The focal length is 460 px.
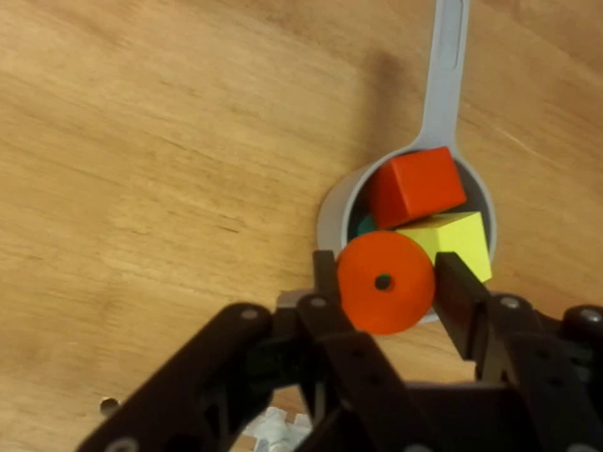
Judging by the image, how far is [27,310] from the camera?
22.9 cm

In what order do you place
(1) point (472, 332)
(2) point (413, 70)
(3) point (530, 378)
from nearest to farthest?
(3) point (530, 378), (1) point (472, 332), (2) point (413, 70)

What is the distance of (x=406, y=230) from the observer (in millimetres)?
228

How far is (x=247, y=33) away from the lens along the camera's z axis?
255 millimetres

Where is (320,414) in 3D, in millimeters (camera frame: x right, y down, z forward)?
(4, 43, 105)

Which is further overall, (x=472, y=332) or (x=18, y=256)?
(x=18, y=256)

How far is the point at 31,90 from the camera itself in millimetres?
225

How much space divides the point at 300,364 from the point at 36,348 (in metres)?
0.174

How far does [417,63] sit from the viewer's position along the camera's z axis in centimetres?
28.8

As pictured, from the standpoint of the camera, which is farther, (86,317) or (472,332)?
(86,317)

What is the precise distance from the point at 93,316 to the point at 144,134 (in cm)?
9.8

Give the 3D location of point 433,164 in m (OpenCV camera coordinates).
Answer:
(0.061, -0.029, 0.214)

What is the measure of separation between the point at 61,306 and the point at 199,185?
0.093 m

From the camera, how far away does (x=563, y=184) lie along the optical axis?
0.327m

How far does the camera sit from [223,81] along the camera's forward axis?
25.2cm

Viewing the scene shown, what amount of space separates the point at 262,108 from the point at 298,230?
0.237 ft

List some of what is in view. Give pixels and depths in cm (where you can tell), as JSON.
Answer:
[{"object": "red block", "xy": [428, 182], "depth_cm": 21.1}, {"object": "orange disk", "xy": [380, 311], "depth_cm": 16.4}, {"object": "green block", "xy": [365, 225]}, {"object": "yellow-green block", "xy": [462, 241], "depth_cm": 22.1}]

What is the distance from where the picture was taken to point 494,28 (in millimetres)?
304
